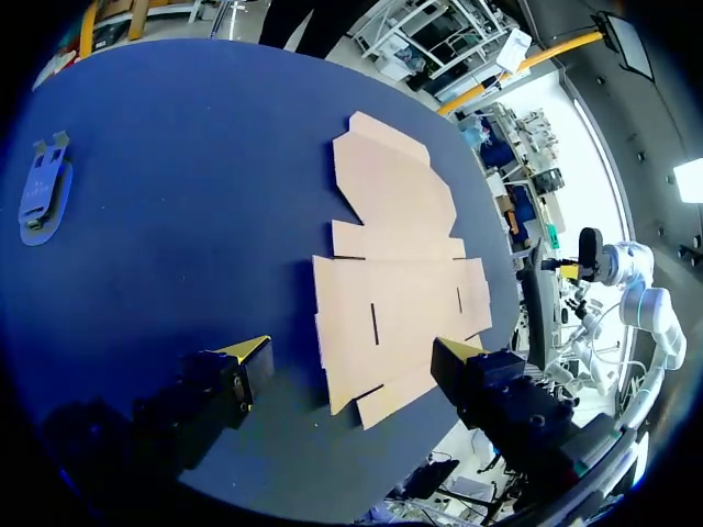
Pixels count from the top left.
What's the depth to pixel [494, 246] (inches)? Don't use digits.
twenty-one inches
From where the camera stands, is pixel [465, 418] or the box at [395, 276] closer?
pixel [465, 418]
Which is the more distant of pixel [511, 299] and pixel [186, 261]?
pixel [511, 299]
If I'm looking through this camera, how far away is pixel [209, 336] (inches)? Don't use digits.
six inches
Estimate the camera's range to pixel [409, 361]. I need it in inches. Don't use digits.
ten inches
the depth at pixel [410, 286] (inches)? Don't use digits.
eleven inches
